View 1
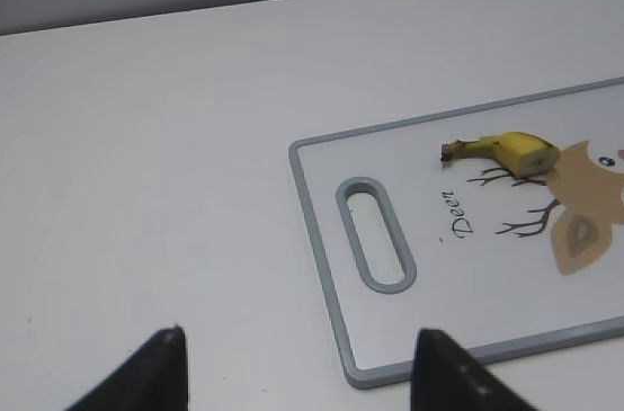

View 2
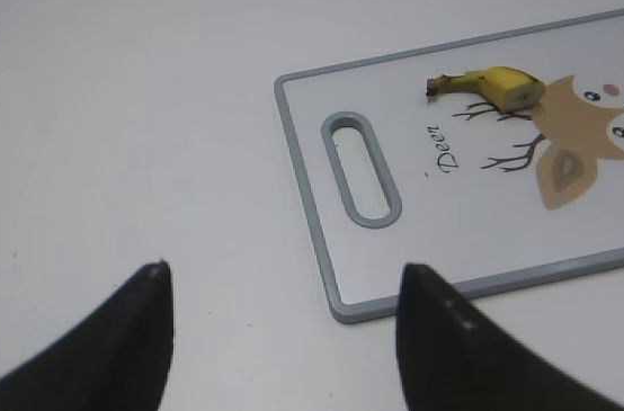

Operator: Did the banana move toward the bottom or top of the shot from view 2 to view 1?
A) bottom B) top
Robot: A) bottom
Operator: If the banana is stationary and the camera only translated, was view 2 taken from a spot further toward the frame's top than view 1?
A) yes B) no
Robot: B) no
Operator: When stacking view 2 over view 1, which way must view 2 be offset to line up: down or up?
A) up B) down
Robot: B) down
